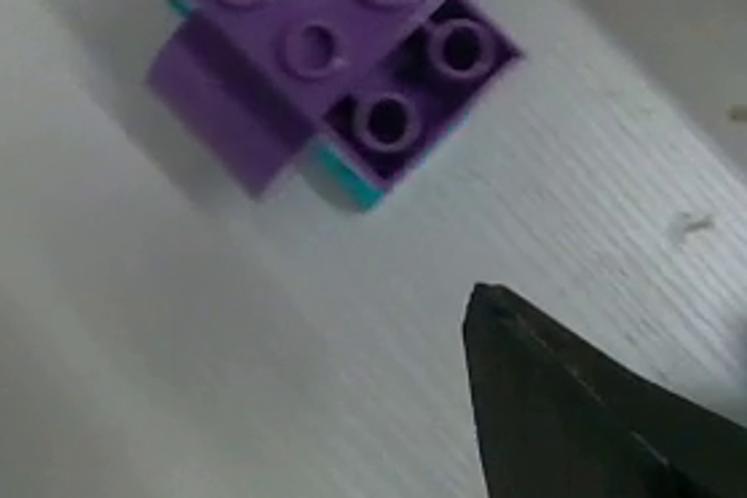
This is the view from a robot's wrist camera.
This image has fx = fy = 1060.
Measured from the camera, the purple brick at (394,116) is 0.17 meters away.
The length of the purple brick at (394,116) is about 0.03 meters.
